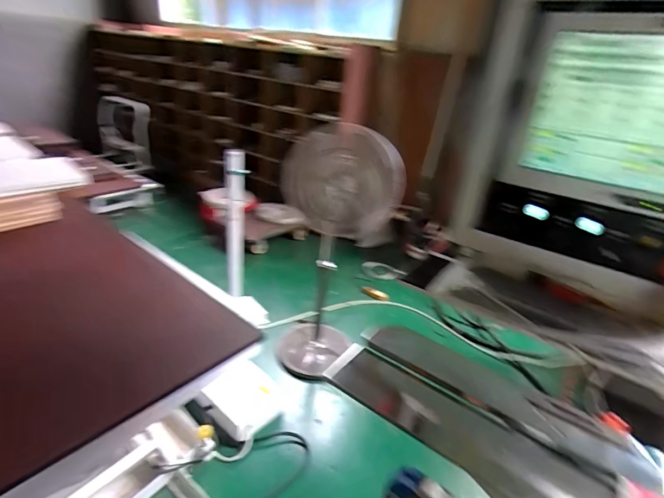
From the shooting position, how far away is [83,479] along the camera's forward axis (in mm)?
1321

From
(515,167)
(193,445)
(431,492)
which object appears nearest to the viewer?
(431,492)

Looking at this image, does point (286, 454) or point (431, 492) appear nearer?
point (431, 492)

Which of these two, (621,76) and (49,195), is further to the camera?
(49,195)

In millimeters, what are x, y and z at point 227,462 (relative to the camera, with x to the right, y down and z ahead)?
(-432, 878, 1567)

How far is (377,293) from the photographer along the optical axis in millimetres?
2809

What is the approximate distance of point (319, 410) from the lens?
1.862 metres

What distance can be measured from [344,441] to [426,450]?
0.432 metres

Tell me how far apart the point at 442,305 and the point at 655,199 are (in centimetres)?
190.1

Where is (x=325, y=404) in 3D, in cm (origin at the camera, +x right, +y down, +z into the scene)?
(-3.1, 76.7, 188.0)

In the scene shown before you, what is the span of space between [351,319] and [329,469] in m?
1.139

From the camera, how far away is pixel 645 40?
0.680 metres

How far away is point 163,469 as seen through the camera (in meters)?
1.456

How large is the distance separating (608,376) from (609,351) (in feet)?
5.823

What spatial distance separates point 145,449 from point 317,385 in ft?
2.829

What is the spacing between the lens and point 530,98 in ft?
2.751

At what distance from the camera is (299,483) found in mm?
1522

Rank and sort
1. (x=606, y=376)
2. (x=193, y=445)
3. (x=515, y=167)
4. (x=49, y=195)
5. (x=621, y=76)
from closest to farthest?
(x=621, y=76) → (x=515, y=167) → (x=49, y=195) → (x=193, y=445) → (x=606, y=376)

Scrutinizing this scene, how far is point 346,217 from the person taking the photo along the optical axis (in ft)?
5.664

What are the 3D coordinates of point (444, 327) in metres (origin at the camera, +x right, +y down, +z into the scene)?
(0.777, 0.545, 2.629)

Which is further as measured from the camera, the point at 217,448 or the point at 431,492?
the point at 217,448

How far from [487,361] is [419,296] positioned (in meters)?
0.596

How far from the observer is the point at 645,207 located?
76.7cm
